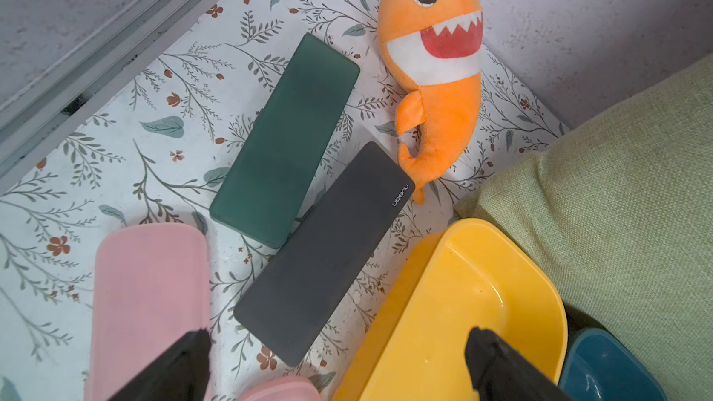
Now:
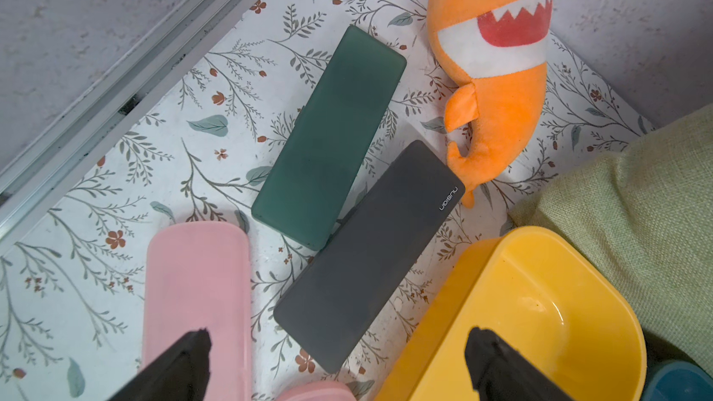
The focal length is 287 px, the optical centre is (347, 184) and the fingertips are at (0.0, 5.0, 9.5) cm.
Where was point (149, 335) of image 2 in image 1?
[98, 345]
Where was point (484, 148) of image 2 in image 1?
[431, 149]
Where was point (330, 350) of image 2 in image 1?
[293, 345]
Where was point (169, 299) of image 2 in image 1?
[122, 306]
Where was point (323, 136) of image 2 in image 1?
[281, 137]
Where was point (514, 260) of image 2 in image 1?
[458, 250]
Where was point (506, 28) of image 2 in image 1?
[445, 42]
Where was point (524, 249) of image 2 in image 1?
[465, 240]
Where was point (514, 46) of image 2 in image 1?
[452, 58]
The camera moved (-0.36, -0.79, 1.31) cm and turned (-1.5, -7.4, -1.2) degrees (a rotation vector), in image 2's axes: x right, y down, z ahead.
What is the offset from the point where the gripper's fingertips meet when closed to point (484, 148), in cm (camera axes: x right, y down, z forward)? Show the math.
Match in image 1: (431, 149)
Lens distortion: small
With the camera's turn undone = (431, 149) rotated by (1.5, 7.4, 1.2) degrees = (474, 142)
Shift in x = 474 - 484 = -10 px
Pixels from centre = 474 - 347 = 127 px
Depth = (focal length * move right - pixels from centre * move ahead) / shift = (287 * (-0.36) - 127 * 1.31) / (-10) = (-103.32 - 166.37) / (-10) = -269.69 / (-10) = 27.0 cm
Right of the camera ~ 13.0 cm
Down from the camera ~ -3.1 cm
From the fingertips = (right, down, depth) - fingertips = (13.0, -3.1, 27.0) - (0.0, 5.0, 9.5) = (13.0, -8.1, 17.5) cm
If I closed now, would that point be between the fingertips? no
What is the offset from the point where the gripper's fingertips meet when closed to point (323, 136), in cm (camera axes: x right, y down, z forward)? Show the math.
Match in image 1: (281, 137)
Lens distortion: small
With the camera's turn undone = (281, 137) rotated by (1.5, 7.4, 1.2) degrees = (320, 129)
Shift in y = 129 - 136 = -7 px, too small to triangulate
Depth ~ 25.2 cm
Right of the camera ~ -2.1 cm
Down from the camera ~ -4.0 cm
From the fingertips = (right, down, depth) - fingertips = (-2.1, -4.0, 25.2) - (0.0, 5.0, 9.5) = (-2.1, -9.0, 15.7) cm
If I closed now, would that point be between the fingertips? no
